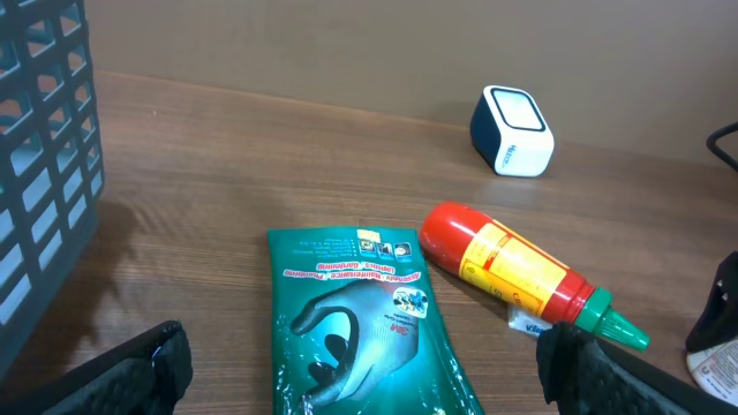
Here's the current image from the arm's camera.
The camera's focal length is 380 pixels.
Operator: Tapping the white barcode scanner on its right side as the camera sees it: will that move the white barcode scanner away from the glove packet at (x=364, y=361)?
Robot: no
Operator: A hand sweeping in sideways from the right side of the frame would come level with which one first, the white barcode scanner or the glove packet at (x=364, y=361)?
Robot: the white barcode scanner
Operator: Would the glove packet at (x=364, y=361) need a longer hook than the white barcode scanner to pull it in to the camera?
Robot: no
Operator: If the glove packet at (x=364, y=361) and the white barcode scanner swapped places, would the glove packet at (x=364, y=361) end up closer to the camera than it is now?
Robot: no
